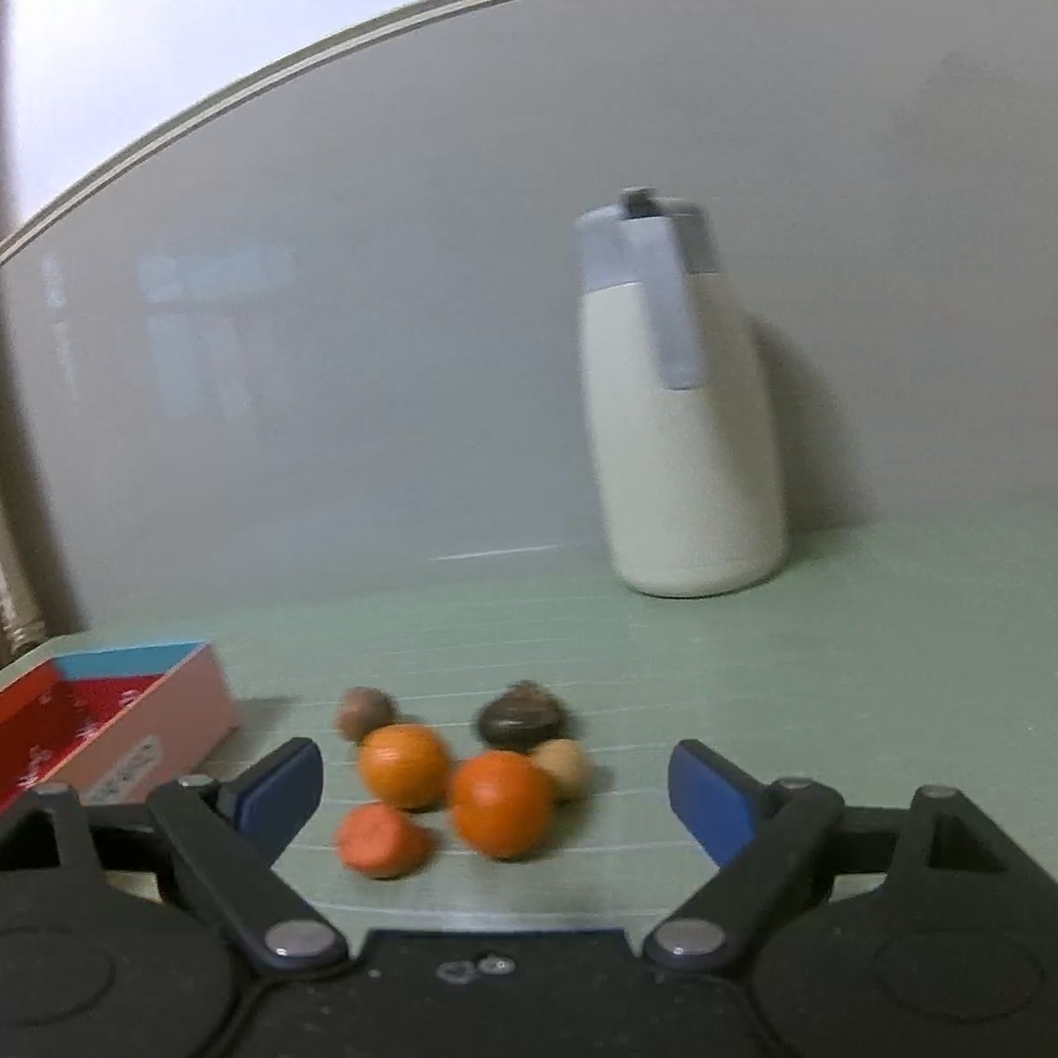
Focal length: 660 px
In terms of actual physical length, which is longer, the white thermos jug or the reddish-orange fruit located at (501,796)?
the white thermos jug

Compared with the reddish-orange fruit located at (501,796), is the white thermos jug on the right or the left in the picture?
right

When the white thermos jug is the comparison point, does the reddish-orange fruit located at (501,796) sit farther from the camera or closer to it?
closer

To put the white thermos jug at the reddish-orange fruit located at (501,796), which way in the frame must it move? Answer with up or down.
down

